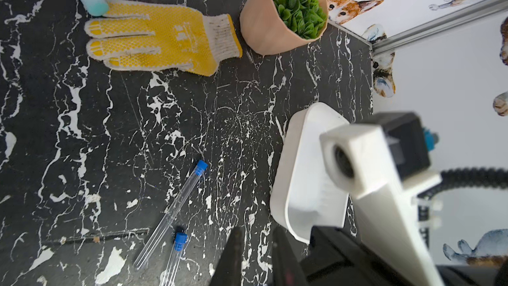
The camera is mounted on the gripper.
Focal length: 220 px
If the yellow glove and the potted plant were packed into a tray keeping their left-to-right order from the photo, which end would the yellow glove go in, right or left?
Left.
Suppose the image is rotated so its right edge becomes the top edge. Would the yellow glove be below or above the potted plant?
Below.
